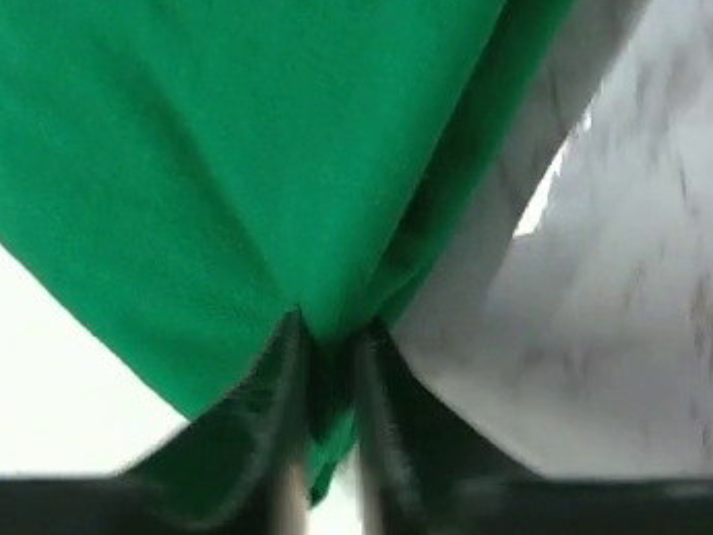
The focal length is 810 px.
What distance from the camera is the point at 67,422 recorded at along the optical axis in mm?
247

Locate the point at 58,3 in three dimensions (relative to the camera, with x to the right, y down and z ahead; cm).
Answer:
(-6.7, -6.0, 17.7)

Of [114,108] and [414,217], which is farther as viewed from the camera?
[114,108]

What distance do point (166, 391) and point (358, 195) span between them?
0.274 ft

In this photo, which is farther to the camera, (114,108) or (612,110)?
(114,108)

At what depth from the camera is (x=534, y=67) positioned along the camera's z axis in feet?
0.391

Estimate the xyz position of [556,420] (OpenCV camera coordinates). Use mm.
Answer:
(33, 25, 136)

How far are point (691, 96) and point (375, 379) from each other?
0.058m

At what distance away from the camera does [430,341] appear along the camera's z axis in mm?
148

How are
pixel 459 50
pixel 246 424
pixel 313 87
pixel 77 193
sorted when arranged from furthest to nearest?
pixel 77 193
pixel 313 87
pixel 459 50
pixel 246 424

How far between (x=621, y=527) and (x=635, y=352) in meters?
0.095

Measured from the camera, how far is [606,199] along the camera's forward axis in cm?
12.0

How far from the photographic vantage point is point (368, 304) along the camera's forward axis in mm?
141

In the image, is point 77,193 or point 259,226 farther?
point 77,193

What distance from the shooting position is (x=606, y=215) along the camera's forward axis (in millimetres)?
121

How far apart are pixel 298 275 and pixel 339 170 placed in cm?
2.4

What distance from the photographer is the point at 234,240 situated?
166 millimetres

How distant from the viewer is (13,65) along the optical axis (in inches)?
7.60

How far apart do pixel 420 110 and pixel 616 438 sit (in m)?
0.060

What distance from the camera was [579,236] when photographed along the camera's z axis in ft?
0.407

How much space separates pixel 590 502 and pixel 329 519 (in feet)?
0.500

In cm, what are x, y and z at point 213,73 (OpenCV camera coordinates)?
(-2.8, -3.8, 15.5)

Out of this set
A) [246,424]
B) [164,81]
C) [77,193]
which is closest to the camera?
[246,424]
